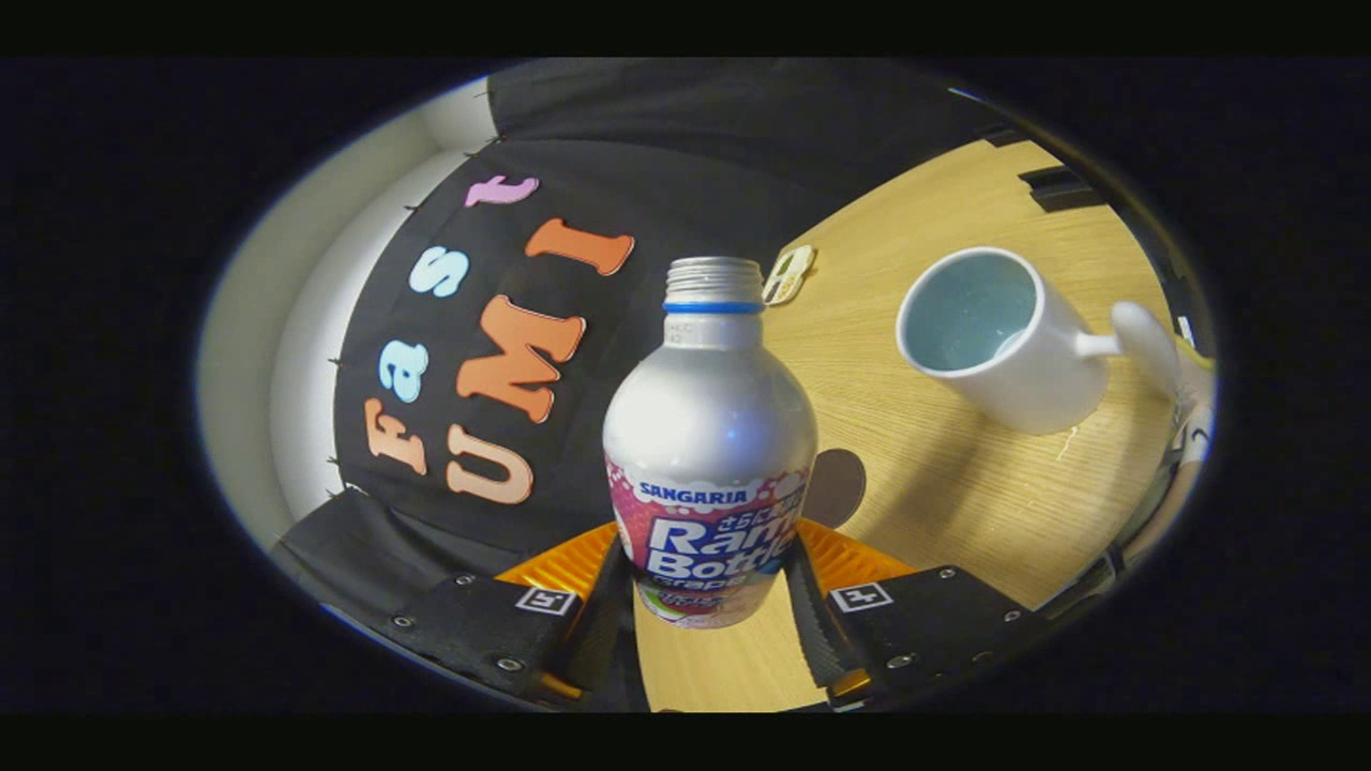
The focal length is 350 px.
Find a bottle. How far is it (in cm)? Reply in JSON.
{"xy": [711, 435], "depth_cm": 8.0}
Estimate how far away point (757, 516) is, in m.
0.087
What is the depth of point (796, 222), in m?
0.662
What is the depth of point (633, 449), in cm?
8.5
